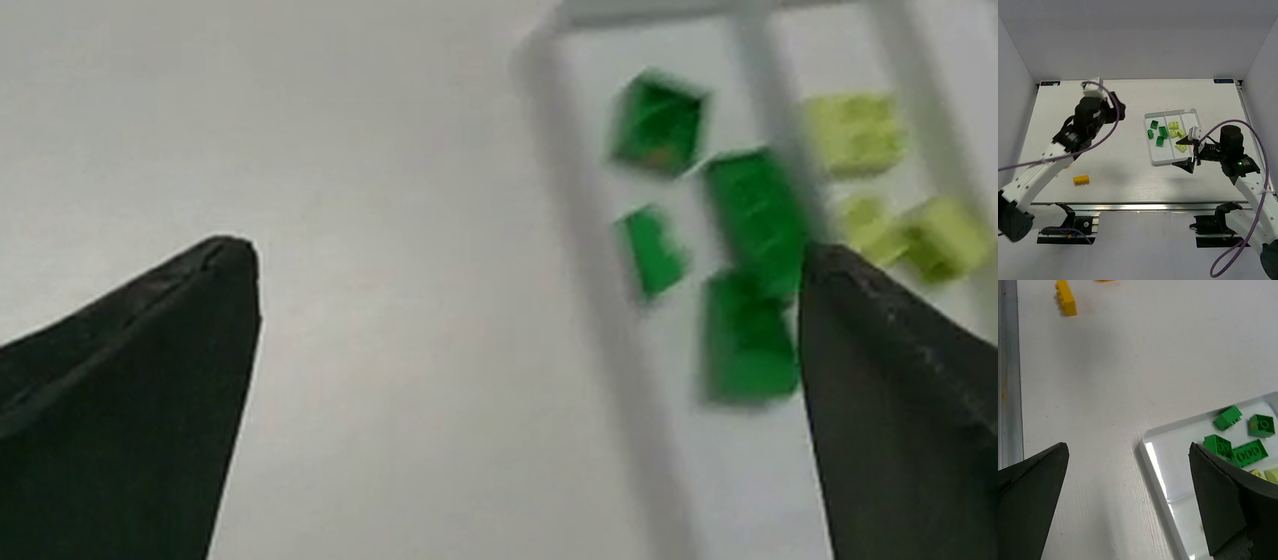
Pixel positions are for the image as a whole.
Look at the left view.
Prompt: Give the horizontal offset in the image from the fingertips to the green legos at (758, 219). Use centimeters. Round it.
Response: 8 cm right

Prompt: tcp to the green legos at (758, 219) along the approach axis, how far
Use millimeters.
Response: about 201 mm

